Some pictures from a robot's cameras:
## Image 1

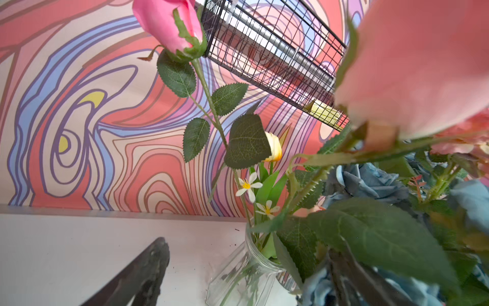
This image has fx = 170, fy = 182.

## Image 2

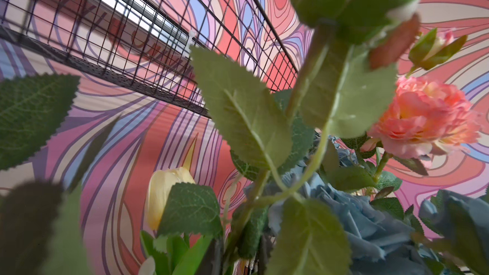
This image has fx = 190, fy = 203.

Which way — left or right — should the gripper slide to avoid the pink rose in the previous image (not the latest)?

right

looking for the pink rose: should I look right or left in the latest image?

right

